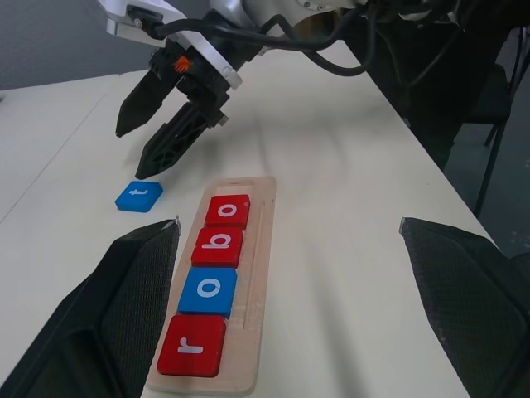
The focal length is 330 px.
Image-space vertical direction of the wooden tray near x=236, y=377 relative to the blue tile near x=209, y=289: up or down? Down
which direction in depth does the red tile near x=228, y=209 travel to get to the block near x=192, y=348: farther from the camera or closer to it? Closer
Does the block near x=192, y=348 have a width above 2 centimetres? Yes
From the wooden tray near x=236, y=377 to the block near x=192, y=348: what is the 3D move in camera-relative left/right, up/down and forward/back? Left by 2.5 centimetres, then up by 1.2 centimetres, then forward by 0.8 centimetres
Do you think the blue tile near x=209, y=289 is narrow enough for the gripper fingers if they open to 7 centimetres? Yes
